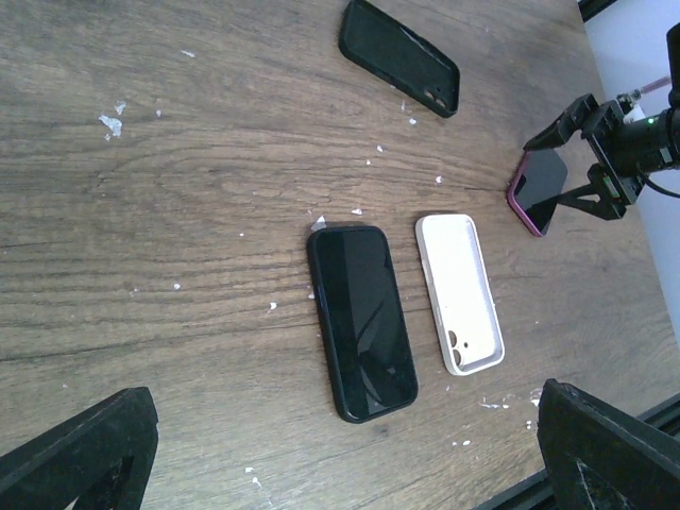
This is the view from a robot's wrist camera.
Q1. Does the distance from the fingertips to the phone, in a straight line, come to at most 52 centimetres?
A1. yes

Q2. If we drive the gripper forward 50 centimetres, do the fingertips go past the point where they'd be even with the case at (459, 292)?
A2. yes

Q3. right or left: which way should the case at (459, 292) be moved, in this photo, to come into line with the gripper?
A3. left

